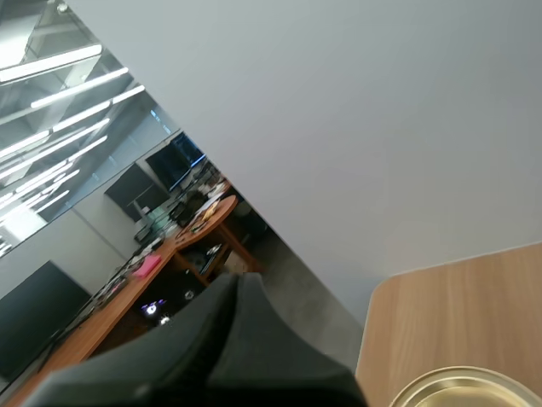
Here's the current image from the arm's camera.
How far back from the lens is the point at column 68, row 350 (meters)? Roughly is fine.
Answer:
1.90 m
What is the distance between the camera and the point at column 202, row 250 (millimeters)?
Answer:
2768 mm
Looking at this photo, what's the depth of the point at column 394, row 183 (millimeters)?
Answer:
513 mm
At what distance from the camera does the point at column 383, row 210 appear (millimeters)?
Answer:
553 mm
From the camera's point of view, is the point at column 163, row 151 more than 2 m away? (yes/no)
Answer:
yes
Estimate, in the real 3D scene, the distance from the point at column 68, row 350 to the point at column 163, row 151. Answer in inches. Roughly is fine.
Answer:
73 in
